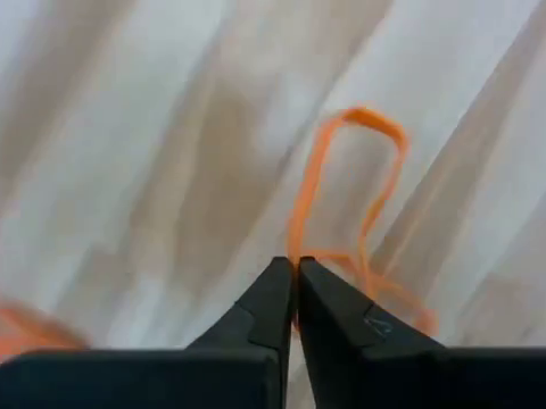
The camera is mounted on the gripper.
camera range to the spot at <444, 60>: 0.13 metres
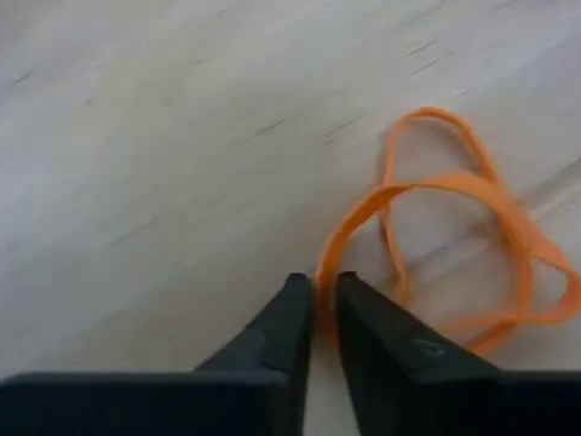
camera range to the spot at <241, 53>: 0.11 metres
